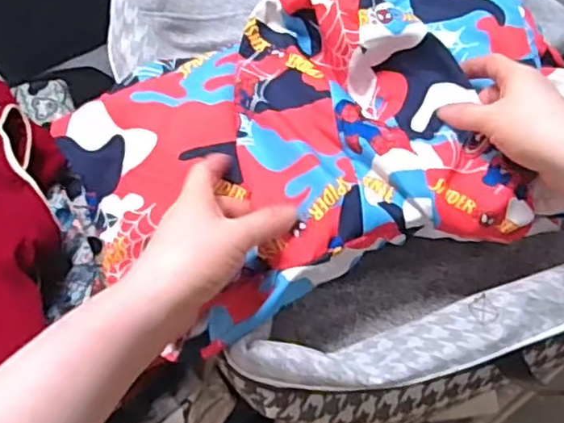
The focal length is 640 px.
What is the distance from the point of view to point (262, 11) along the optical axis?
1.794 ft

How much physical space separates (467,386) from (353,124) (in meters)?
0.226

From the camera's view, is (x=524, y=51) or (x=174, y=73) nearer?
(x=524, y=51)

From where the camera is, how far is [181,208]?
0.442 m

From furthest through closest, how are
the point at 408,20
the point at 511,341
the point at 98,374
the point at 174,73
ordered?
the point at 174,73
the point at 408,20
the point at 511,341
the point at 98,374

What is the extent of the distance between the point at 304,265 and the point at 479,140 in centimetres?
16.3

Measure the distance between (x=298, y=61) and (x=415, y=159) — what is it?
0.132 m

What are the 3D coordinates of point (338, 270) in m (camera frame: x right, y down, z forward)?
(0.044, 0.043, 0.487)

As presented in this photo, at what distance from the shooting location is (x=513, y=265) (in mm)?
524

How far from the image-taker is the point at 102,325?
1.203 ft

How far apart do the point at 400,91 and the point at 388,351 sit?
20.4 cm

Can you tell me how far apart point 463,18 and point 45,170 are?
1.393ft

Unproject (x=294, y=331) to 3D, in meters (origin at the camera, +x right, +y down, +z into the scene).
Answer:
(0.012, 0.094, 0.526)

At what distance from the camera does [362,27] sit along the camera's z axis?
49.8cm

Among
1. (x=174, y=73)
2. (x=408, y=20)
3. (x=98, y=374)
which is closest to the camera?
(x=98, y=374)

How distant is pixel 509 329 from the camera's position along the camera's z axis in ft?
1.483

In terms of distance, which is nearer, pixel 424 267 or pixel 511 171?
pixel 511 171

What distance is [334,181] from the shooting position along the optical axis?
0.465 meters

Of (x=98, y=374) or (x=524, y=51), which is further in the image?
(x=524, y=51)

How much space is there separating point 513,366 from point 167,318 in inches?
10.32

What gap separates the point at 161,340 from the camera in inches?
15.41

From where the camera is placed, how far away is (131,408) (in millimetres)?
682

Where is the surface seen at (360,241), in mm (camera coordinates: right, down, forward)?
(58, 21, 467)
